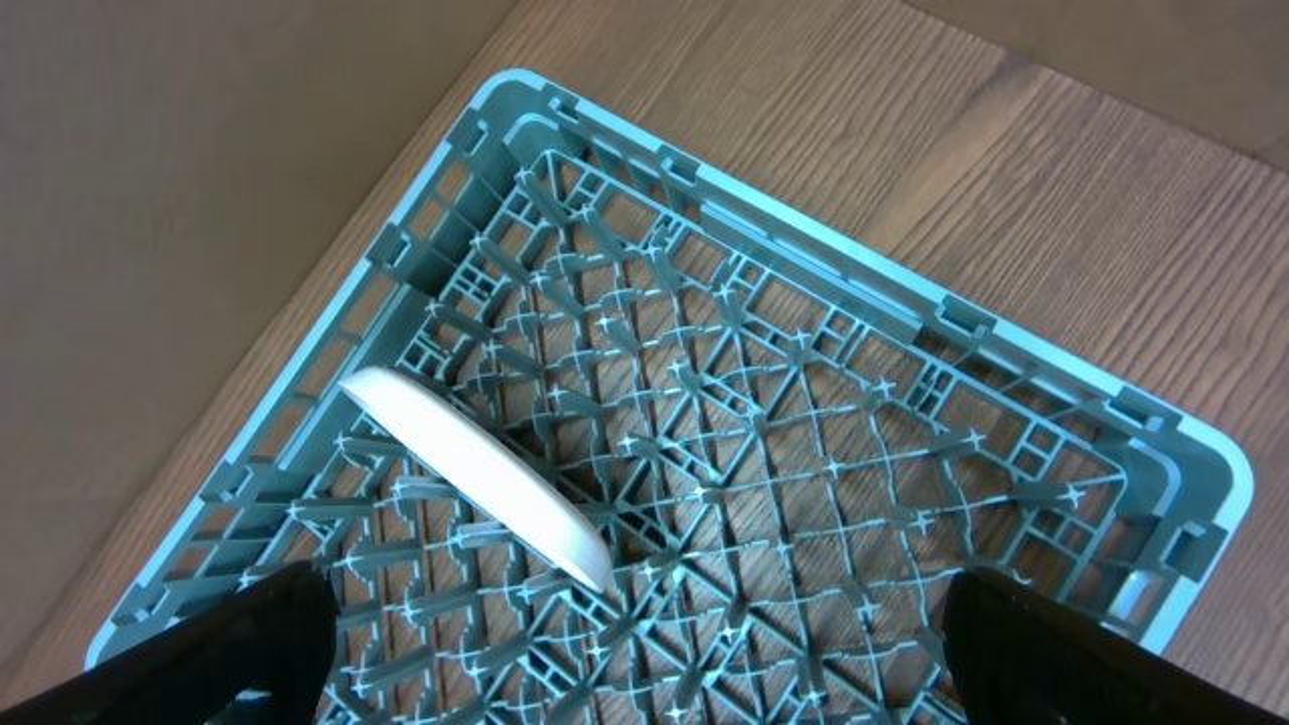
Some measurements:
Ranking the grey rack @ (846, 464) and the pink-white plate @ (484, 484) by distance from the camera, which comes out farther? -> grey rack
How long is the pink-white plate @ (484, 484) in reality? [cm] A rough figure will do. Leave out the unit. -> 17
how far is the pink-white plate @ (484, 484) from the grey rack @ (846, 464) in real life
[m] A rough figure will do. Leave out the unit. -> 0.24
